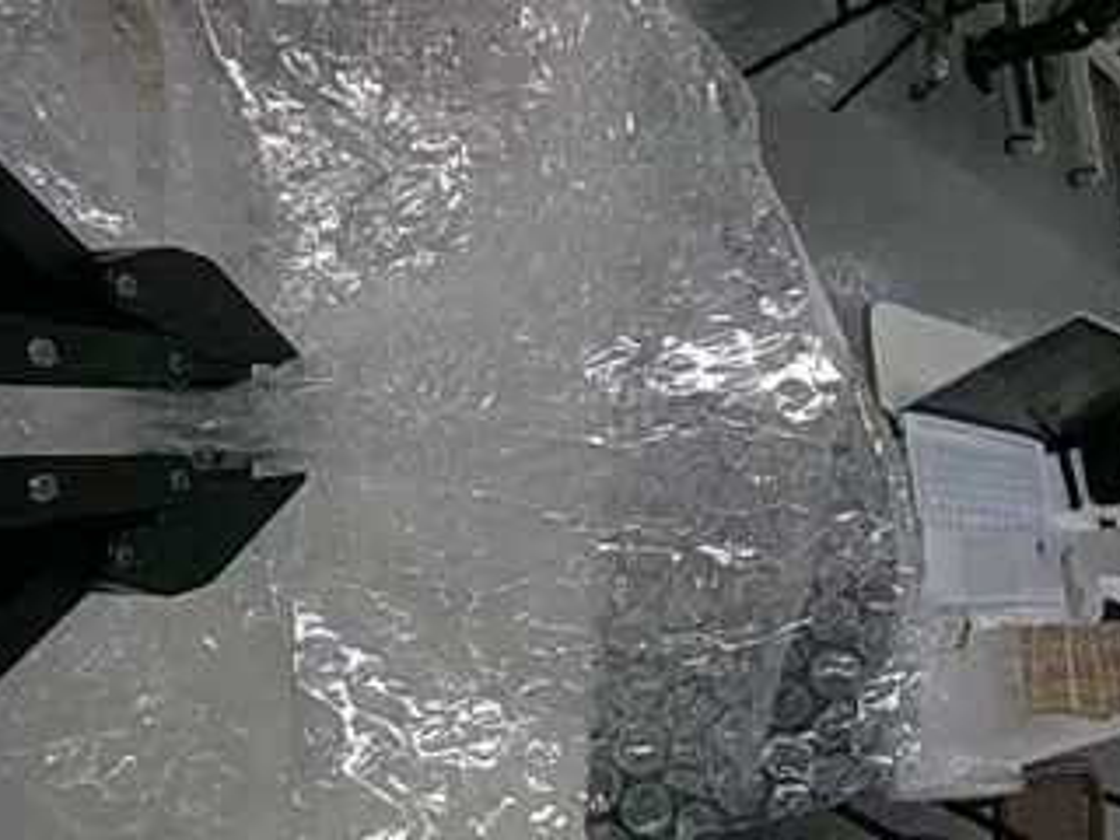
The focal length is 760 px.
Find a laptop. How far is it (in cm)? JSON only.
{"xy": [988, 421], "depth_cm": 102.7}
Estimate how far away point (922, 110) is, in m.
2.667
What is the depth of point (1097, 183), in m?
3.289
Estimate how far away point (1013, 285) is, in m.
2.832
